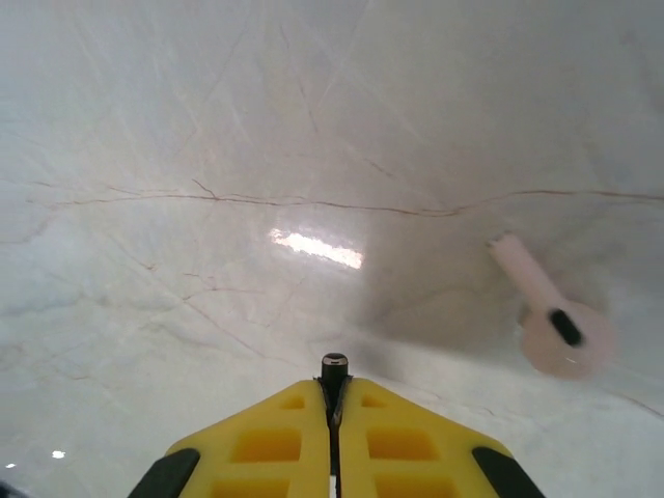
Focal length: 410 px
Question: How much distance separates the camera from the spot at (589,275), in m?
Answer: 0.080

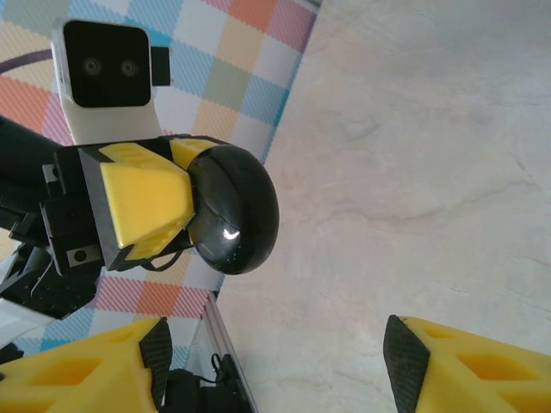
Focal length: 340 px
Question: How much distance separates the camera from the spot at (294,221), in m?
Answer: 0.568

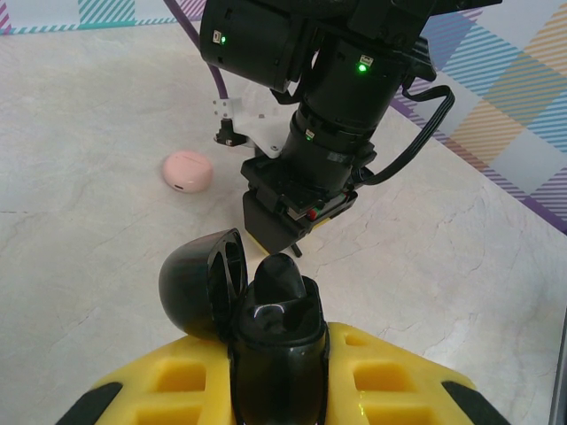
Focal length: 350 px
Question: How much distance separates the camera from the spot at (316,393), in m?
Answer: 0.068

